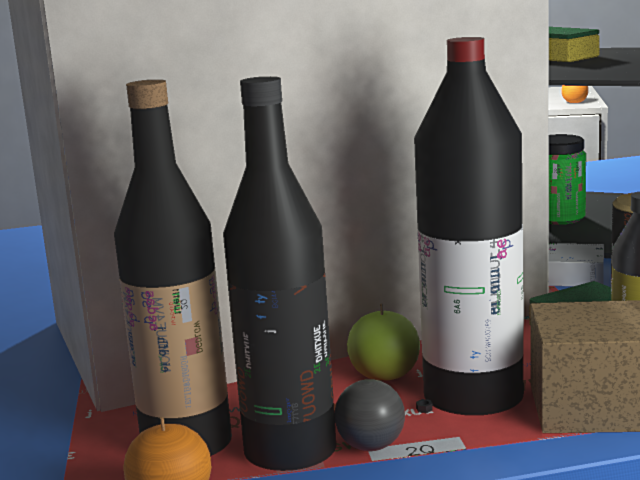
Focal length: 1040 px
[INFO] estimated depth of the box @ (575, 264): 115.4 centimeters.
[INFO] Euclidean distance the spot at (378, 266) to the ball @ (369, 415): 22.8 centimeters.
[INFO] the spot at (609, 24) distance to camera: 359.6 centimeters.
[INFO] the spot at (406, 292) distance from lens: 102.6 centimeters.
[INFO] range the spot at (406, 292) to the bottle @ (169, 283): 30.7 centimeters.
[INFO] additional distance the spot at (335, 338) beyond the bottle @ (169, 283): 21.5 centimeters.
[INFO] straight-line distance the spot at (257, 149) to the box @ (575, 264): 52.0 centimeters.
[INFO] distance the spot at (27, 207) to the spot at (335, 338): 328.8 centimeters.
